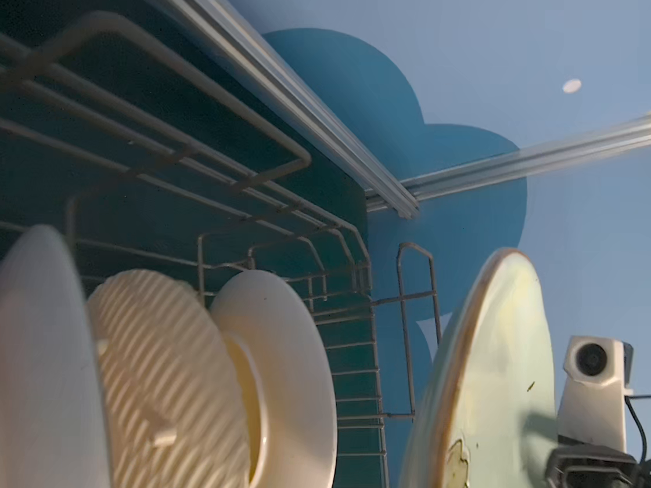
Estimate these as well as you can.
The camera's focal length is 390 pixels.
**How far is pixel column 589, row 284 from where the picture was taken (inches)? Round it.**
24

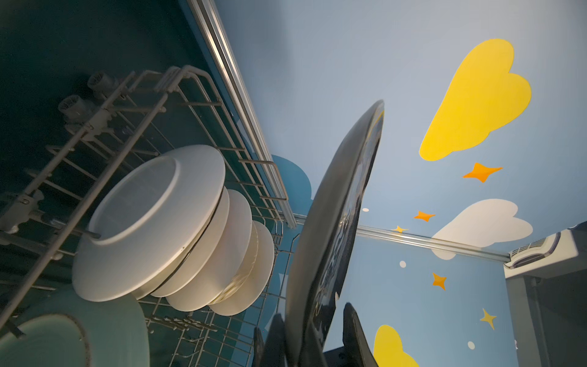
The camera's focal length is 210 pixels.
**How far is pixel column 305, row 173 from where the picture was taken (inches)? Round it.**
28

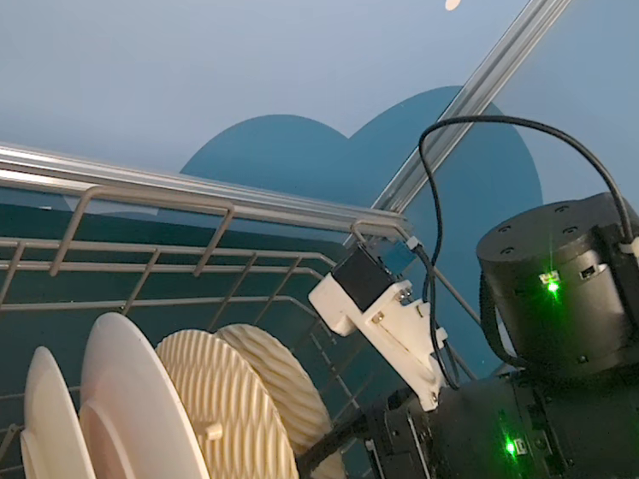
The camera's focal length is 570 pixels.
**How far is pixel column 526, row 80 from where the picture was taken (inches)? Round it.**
35

